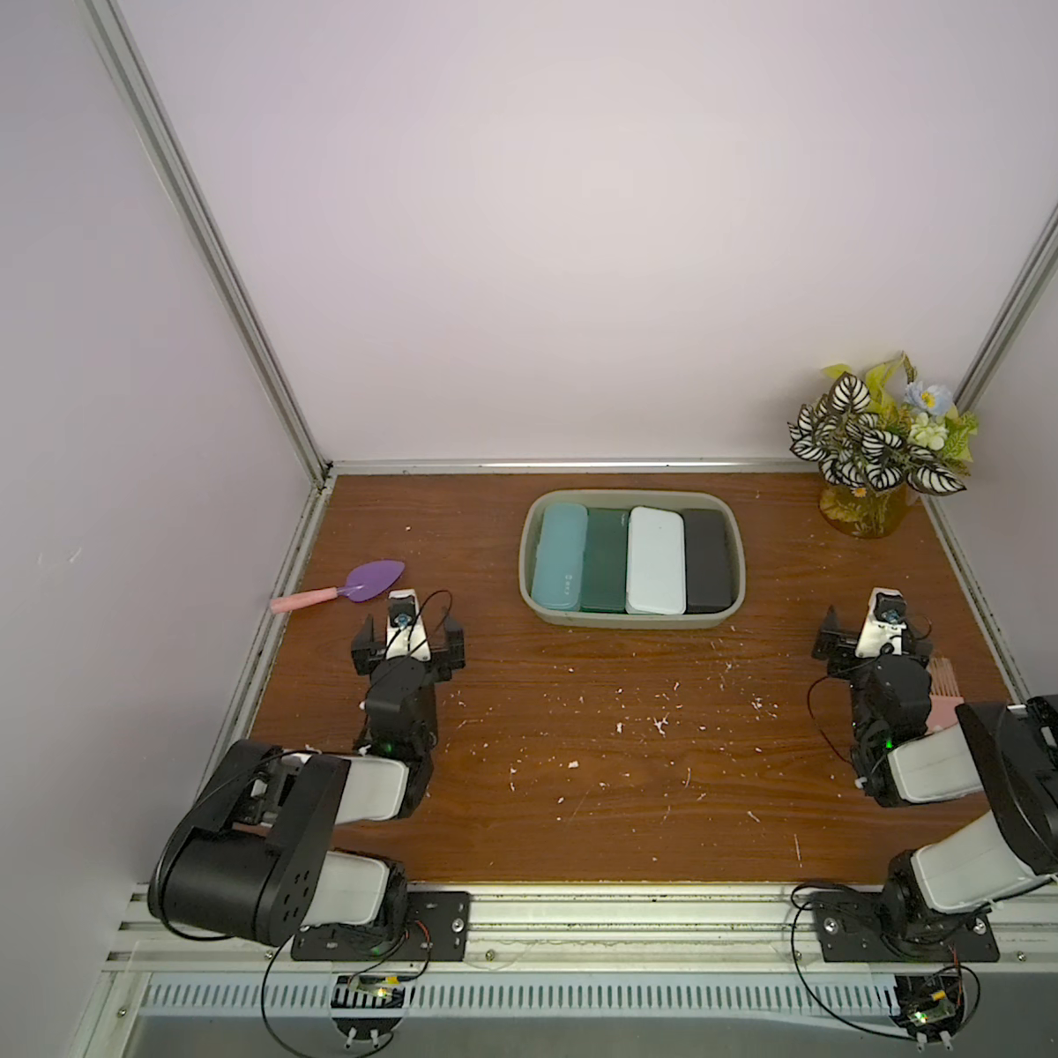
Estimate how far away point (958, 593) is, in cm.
106.3
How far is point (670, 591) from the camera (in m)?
0.989
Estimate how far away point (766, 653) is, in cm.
97.7
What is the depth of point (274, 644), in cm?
102.4
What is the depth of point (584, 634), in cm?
100.3
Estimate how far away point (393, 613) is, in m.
0.754
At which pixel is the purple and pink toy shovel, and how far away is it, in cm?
(370, 578), 107.8 cm
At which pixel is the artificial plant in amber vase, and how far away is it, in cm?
(876, 437), 88.8 cm
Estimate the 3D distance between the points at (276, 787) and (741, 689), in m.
0.645
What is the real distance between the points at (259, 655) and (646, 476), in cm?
74.6
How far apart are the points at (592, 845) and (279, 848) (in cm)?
46.8
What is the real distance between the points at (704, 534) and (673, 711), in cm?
29.9
